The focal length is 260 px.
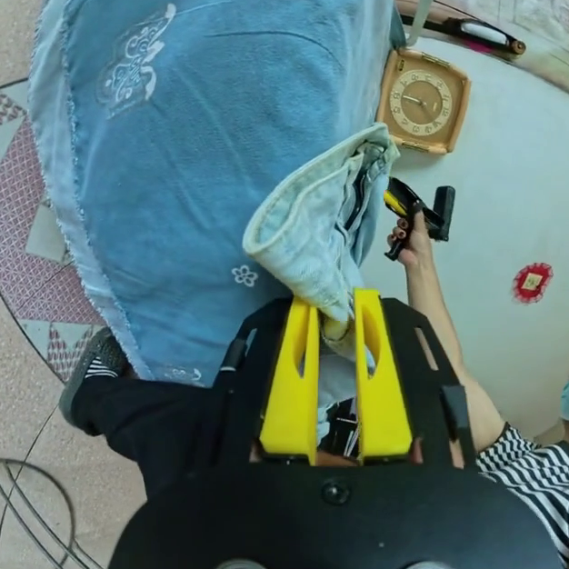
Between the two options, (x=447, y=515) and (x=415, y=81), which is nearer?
(x=447, y=515)

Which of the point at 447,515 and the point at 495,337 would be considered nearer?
the point at 447,515

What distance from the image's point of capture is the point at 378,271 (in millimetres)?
1536

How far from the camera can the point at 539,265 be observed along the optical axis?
105.3 centimetres

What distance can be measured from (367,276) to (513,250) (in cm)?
94.6

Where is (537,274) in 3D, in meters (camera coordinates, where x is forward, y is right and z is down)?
(1.081, 1.574, -0.096)

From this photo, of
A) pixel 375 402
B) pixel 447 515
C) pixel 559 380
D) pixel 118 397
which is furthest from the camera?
pixel 559 380

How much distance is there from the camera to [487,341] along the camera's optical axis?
148.1 cm

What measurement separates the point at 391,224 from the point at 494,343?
128.2 centimetres

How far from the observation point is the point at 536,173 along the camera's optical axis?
0.830 metres

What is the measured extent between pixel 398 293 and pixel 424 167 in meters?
0.800

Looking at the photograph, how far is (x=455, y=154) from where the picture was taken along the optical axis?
100.1cm

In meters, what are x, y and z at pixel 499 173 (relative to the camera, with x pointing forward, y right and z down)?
(0.941, 1.079, -0.614)

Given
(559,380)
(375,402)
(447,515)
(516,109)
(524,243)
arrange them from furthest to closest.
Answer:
(559,380) → (524,243) → (516,109) → (375,402) → (447,515)

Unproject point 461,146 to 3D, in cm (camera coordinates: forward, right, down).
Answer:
(97.1, 84.8, -72.0)

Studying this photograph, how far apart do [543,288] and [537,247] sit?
334 mm

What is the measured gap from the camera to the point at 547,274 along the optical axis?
1049 mm

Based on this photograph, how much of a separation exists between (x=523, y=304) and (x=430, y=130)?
4.299ft

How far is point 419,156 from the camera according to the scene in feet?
3.575

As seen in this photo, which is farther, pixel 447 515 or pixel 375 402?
pixel 375 402

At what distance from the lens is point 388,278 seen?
1.537 m

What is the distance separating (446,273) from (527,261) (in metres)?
0.550

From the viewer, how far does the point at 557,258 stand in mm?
967
